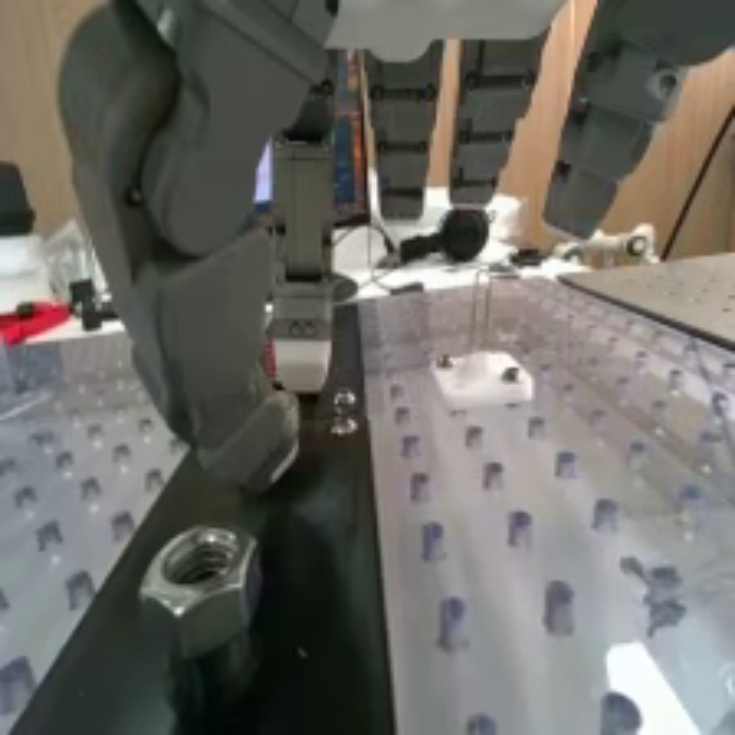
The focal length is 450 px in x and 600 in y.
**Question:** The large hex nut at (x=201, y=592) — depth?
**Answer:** Approximately 77 mm

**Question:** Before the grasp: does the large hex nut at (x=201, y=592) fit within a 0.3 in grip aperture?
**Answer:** No

